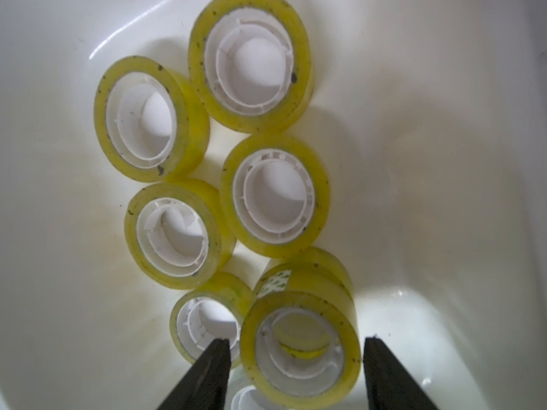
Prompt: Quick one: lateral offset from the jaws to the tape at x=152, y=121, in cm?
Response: 6.6 centimeters left

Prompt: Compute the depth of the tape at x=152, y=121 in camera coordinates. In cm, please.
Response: 11.5 centimeters

